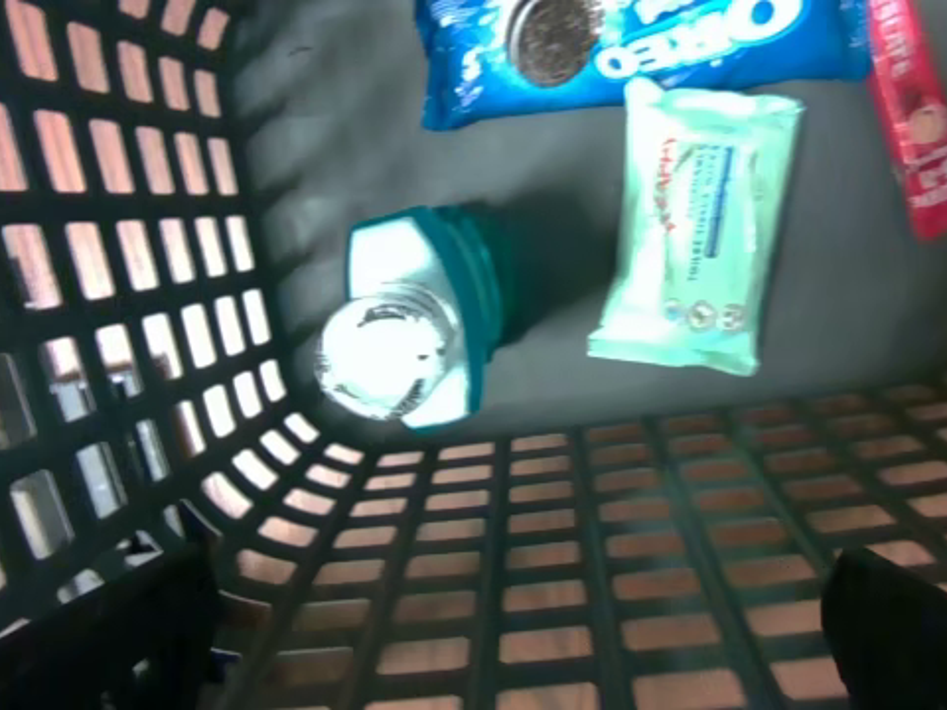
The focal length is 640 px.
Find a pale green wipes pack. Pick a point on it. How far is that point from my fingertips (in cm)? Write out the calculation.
Where the fingertips would meet: at (508, 583), depth ~ 9.5 cm
Pale green wipes pack: at (693, 227), depth ~ 29.1 cm
Ahead = object depth - fingertip depth = 29.1 - 9.5 = 19.6 cm
Right of the fingertips ~ 8.2 cm
Down from the fingertips ~ -9.2 cm
Total distance = sqrt(ahead**2 + right**2 + down**2) = sqrt(19.6**2 + 8.2**2 + (-9.2)**2) = 23.2 cm
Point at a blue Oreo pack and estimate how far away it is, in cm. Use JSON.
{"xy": [640, 50], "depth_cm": 28.0}
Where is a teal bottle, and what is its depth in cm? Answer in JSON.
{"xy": [413, 326], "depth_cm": 18.0}
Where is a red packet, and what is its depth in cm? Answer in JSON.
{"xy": [926, 129], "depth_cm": 29.6}
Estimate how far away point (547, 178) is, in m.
0.311
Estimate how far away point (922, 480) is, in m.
0.244
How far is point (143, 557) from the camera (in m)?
0.213
